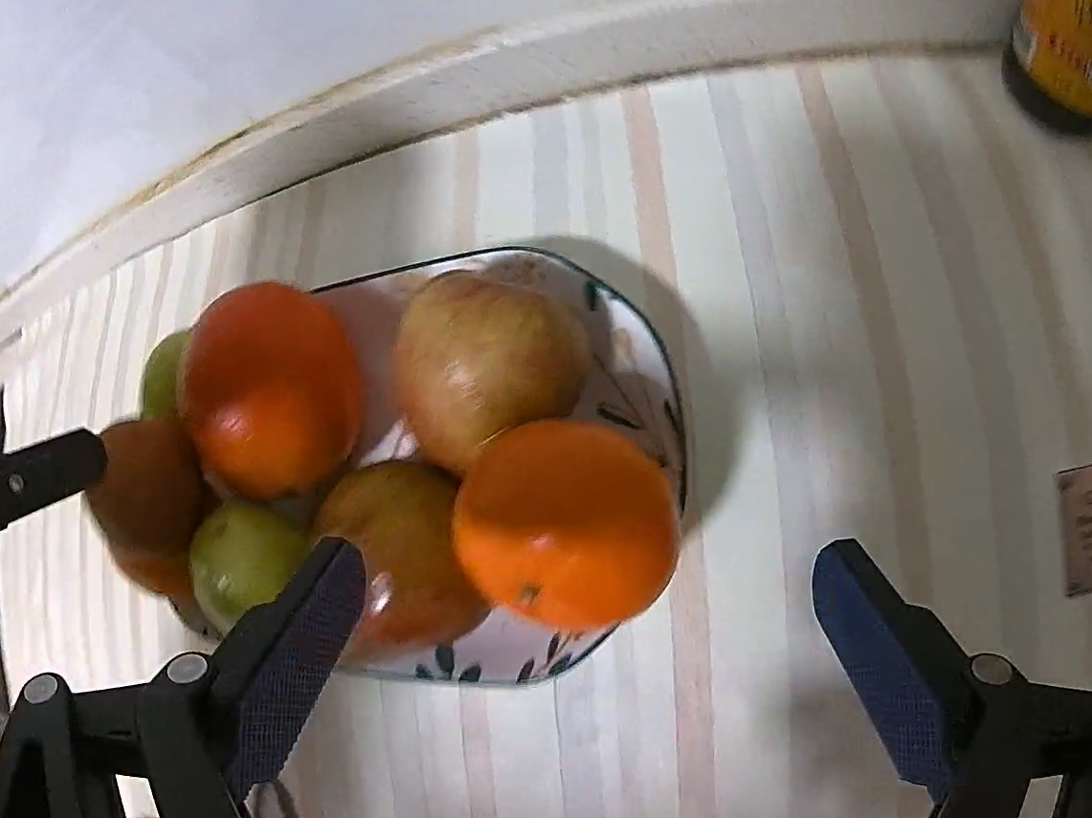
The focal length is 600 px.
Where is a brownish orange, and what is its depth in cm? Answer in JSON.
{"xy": [155, 571], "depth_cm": 19.6}
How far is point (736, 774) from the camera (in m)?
0.175
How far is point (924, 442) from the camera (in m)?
0.189
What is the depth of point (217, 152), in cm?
27.6
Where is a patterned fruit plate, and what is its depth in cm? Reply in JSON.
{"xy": [648, 343], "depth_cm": 19.5}
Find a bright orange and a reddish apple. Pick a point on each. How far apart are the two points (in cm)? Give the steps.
Bright orange: at (567, 520), depth ≈ 14.1 cm
Reddish apple: at (490, 367), depth ≈ 16.6 cm
Offset across the image ≈ 4.4 cm
Depth offset = 16.6 − 14.1 = 2.5 cm
Straight-line distance = √(offset across the image² + depth offset²) = √(4.4² + 2.5²) = 5.1 cm
